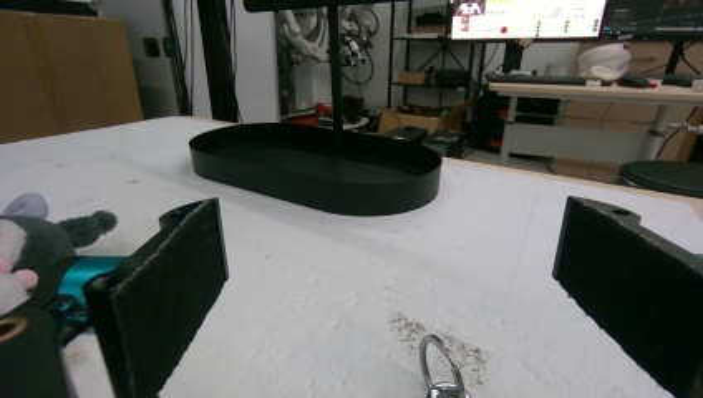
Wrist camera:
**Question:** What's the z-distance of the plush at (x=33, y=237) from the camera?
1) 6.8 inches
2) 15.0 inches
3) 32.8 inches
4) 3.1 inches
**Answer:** 1

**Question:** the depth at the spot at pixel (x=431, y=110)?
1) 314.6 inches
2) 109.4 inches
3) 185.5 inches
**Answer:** 2

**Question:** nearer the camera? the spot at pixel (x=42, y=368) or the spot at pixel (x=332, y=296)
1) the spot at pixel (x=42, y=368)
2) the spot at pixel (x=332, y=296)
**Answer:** 1

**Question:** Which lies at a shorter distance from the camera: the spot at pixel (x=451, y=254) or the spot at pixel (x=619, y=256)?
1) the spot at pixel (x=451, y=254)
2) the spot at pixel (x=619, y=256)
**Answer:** 2

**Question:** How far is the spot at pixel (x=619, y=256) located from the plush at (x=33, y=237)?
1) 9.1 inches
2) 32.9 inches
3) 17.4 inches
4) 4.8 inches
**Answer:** 1

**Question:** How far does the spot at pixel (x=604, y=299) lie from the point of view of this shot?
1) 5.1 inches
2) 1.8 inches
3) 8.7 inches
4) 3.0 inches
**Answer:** 4

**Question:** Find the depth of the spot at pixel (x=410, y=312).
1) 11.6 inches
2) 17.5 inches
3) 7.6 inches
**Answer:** 3

